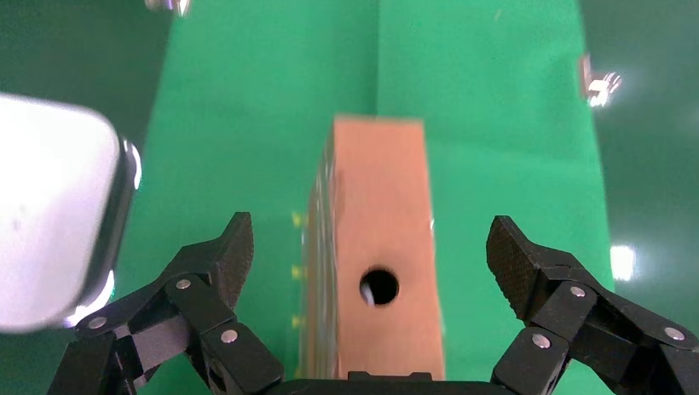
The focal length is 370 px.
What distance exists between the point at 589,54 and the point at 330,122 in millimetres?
407

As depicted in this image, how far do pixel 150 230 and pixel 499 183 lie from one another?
0.429m

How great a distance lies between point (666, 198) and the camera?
500 mm

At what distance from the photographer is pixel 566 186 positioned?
490 mm

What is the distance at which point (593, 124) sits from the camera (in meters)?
0.520

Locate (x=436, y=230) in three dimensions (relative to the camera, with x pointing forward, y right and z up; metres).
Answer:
(0.455, 0.106, -0.040)

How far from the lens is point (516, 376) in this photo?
7.5 cm

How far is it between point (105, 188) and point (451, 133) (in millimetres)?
427

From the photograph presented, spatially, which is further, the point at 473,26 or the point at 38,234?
the point at 473,26

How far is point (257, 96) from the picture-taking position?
48.1cm

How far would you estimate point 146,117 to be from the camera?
0.461 m

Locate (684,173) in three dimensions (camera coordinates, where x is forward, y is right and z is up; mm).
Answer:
(513, 466, 34)

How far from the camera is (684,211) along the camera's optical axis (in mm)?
497

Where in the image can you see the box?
(382, 209)

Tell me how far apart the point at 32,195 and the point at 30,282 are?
96 millimetres

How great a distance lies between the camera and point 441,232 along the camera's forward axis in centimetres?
45.5

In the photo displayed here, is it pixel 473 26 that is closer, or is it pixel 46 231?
pixel 46 231
